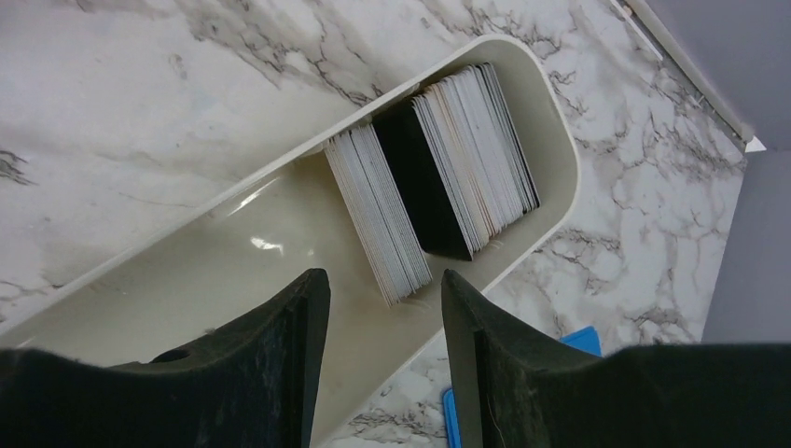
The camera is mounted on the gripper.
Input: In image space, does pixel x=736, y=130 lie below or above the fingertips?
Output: above
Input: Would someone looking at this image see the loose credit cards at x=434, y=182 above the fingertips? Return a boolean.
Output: true
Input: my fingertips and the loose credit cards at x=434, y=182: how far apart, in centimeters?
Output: 7.3 centimeters
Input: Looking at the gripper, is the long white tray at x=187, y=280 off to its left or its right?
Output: left
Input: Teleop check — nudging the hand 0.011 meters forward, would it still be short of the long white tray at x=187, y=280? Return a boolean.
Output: true
